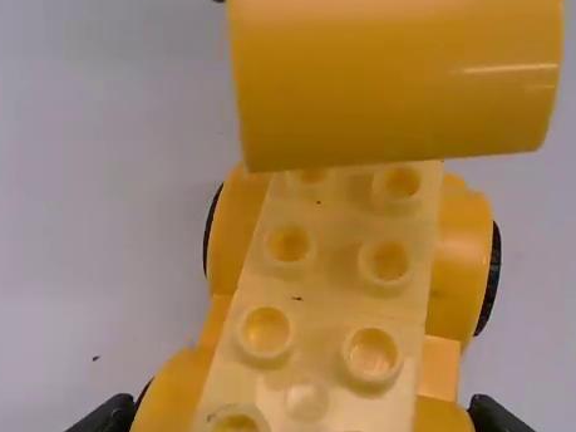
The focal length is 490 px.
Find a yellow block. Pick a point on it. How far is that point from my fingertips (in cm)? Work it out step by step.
Where the fingertips would meet: at (296, 423), depth: about 9.5 cm
Yellow block: at (382, 49), depth: about 4.7 cm
Forward = object depth - fingertip depth = 4.7 - 9.5 = -4.8 cm
Right of the fingertips: about 0.8 cm
Down from the fingertips: about -5.3 cm
Total distance = sqrt(forward^2 + right^2 + down^2) = sqrt((-4.8)^2 + 0.8^2 + (-5.3)^2) = 7.2 cm
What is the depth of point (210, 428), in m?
0.062
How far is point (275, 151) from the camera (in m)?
0.052
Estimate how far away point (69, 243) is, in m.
0.134
